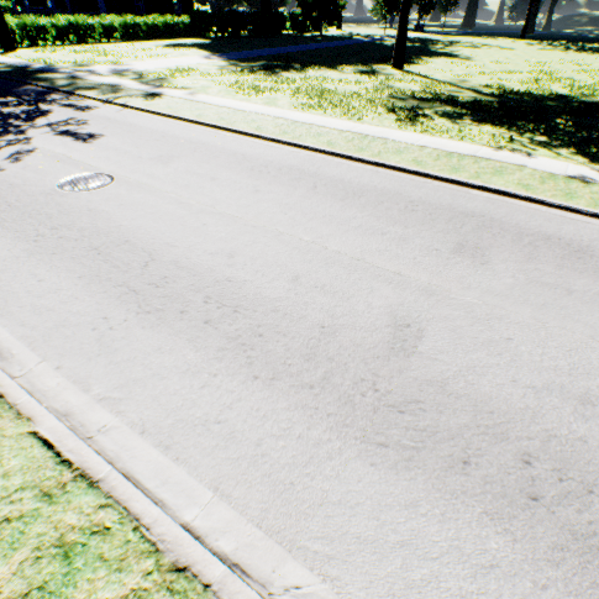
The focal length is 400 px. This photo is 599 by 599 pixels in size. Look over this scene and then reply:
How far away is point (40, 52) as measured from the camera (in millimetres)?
27406

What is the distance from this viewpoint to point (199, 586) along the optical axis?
2.96 meters

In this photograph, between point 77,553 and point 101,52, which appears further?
point 101,52

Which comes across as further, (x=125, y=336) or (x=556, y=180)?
(x=556, y=180)

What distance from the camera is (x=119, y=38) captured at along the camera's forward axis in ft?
115

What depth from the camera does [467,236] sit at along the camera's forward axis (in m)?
7.11

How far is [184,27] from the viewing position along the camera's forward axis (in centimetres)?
3925

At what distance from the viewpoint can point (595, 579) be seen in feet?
9.80

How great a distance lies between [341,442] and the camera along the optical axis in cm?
392

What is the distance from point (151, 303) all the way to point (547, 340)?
528cm

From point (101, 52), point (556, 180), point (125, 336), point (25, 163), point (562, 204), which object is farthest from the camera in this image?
point (101, 52)

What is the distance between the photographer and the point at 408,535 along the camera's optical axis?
3.27 metres

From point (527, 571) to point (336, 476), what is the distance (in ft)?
5.19

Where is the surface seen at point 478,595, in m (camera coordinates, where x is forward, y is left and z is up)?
(2.94, -1.29, -2.12)

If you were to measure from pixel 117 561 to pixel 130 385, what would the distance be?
1.77m

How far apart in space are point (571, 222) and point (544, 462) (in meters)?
5.90

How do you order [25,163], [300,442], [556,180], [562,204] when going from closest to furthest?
[300,442], [562,204], [556,180], [25,163]

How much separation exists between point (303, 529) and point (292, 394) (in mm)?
1322

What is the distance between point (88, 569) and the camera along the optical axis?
3.06 meters

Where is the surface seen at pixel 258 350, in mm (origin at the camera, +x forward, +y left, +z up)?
(4881, 480, -599)

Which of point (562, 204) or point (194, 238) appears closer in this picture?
point (194, 238)

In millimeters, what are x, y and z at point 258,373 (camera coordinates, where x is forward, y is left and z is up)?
(4599, 450, -828)

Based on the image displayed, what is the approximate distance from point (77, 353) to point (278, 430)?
104 inches
